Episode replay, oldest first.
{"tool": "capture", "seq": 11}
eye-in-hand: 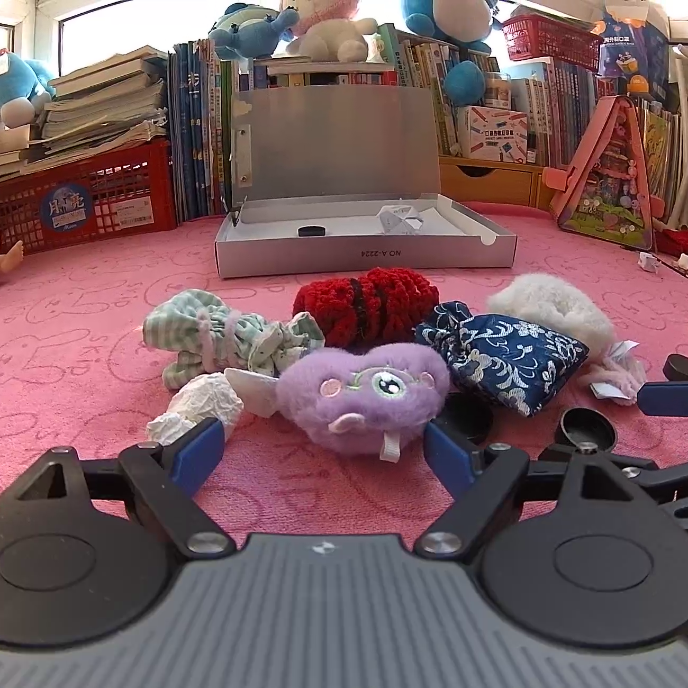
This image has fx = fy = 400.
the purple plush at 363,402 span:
77 millimetres.
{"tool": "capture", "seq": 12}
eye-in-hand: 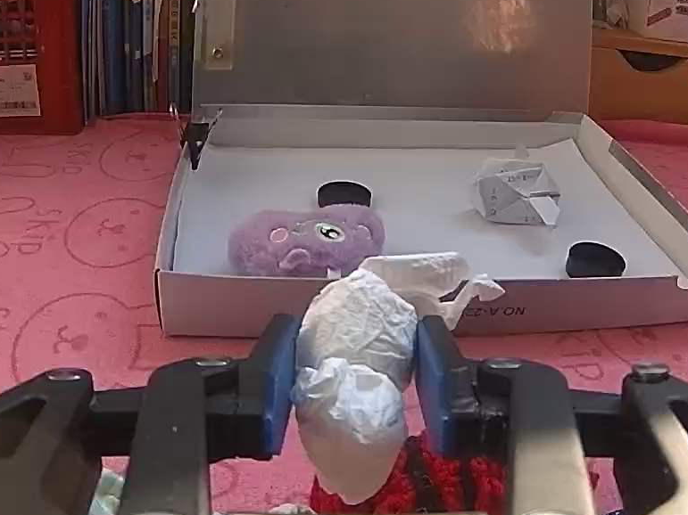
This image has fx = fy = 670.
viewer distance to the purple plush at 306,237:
309 millimetres.
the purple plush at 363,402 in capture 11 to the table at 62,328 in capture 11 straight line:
271 millimetres.
